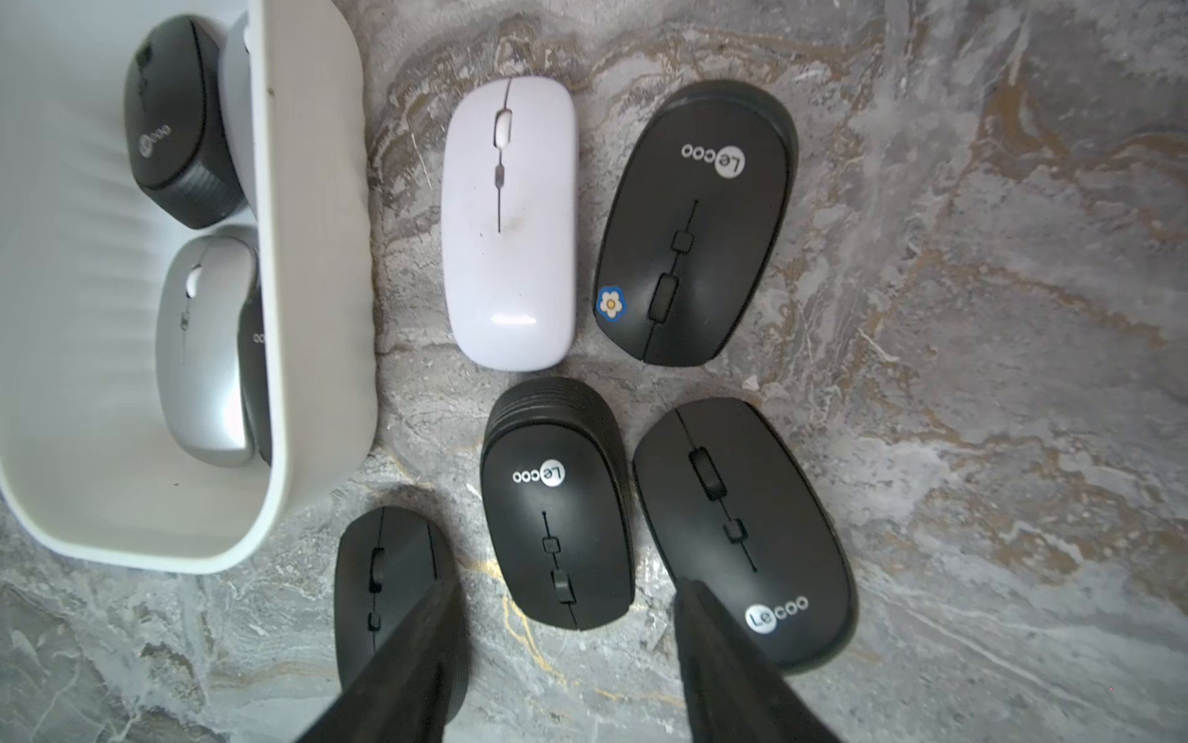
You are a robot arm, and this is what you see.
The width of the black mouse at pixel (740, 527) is 5.7 cm.
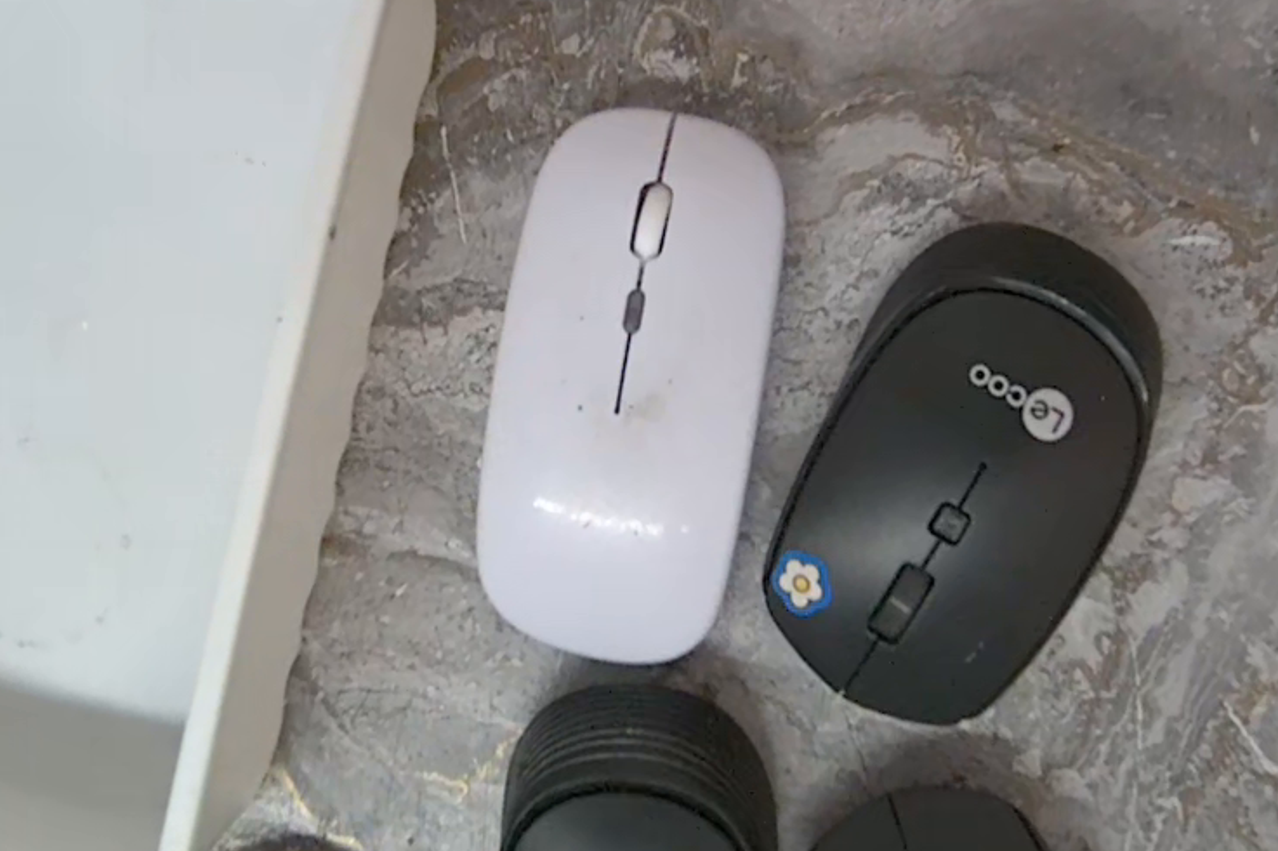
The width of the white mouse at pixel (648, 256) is 5.6 cm.
